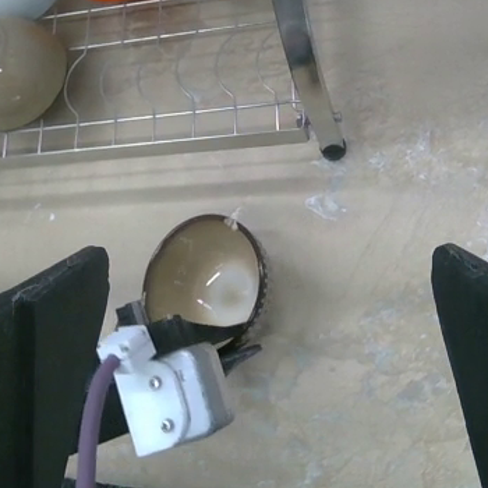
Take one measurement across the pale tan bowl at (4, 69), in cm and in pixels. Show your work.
Physical span ≈ 10.1 cm
Edge pixels: (6, 18), (6, 130)
Span in pixels = 130 - 18 = 112 px
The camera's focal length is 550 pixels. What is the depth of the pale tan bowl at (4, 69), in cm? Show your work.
Distance from the camera = focal length * physical span / span in pixels = 550 * 10.1 / 112 = 49.6 cm
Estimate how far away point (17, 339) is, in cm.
9.9
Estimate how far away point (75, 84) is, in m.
0.577
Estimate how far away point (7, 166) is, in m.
0.506
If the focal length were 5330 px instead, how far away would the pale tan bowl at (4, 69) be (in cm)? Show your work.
Distance from the camera = focal length * physical span / span in pixels = 5330 * 10.1 / 112 = 480.7 cm
